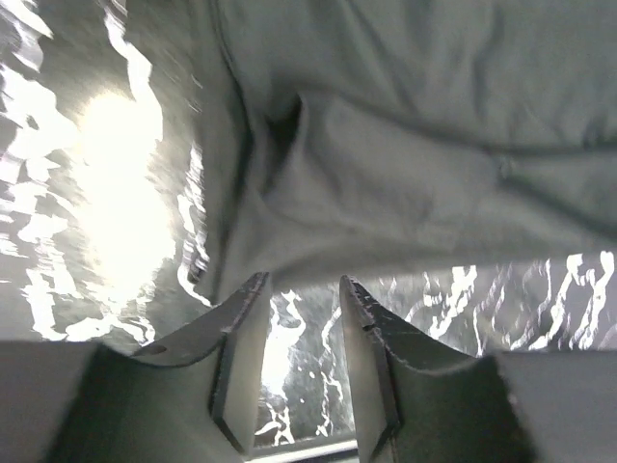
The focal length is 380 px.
The depth of the surface at (280,97) is 8.9 in.
The distance between the lens and the surface at (468,83) is 10.0 in.
The estimated depth of the surface at (227,158) from the camera is 9.2 in.
Ranking the surface at (69,41) and the surface at (480,129) by depth, the farther comes out as the surface at (480,129).
The depth of the surface at (6,335) is 9.5 in.
